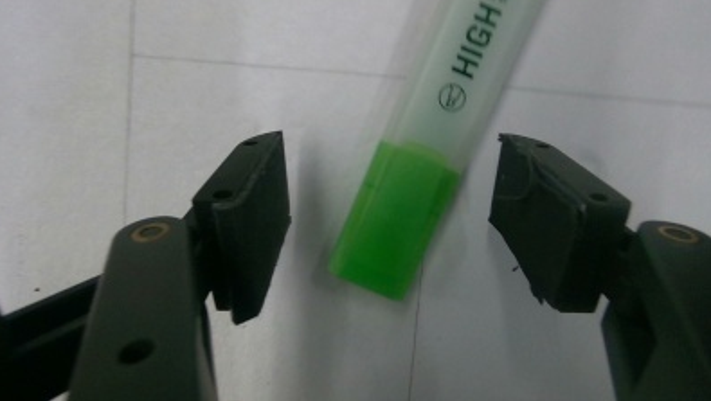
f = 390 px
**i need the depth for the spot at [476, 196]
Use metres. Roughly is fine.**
0.12 metres

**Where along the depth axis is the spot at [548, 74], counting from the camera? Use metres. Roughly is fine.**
0.11 metres

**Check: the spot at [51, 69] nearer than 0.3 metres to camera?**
yes

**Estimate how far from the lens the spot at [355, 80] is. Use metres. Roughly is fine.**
0.11 metres

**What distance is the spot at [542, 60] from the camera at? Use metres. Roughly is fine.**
0.11 metres

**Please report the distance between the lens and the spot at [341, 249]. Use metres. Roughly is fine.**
0.11 metres

